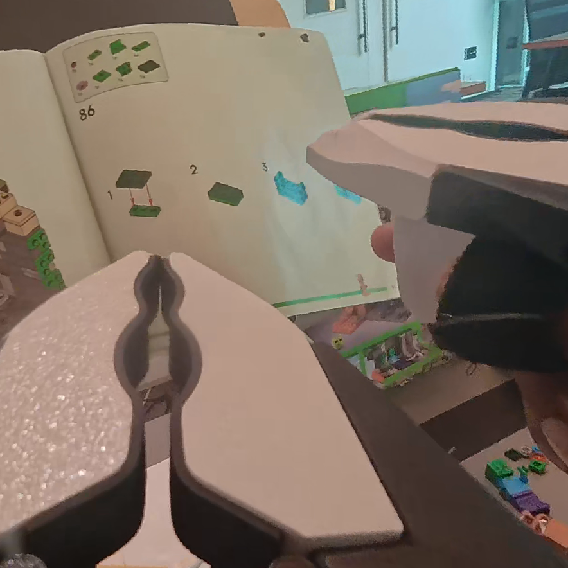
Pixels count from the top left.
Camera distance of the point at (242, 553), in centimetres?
6.8 centimetres
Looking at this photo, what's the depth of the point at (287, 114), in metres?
0.326 metres
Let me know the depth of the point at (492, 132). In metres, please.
0.163 metres
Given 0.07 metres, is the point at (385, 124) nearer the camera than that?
no
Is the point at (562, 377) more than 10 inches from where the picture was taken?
no
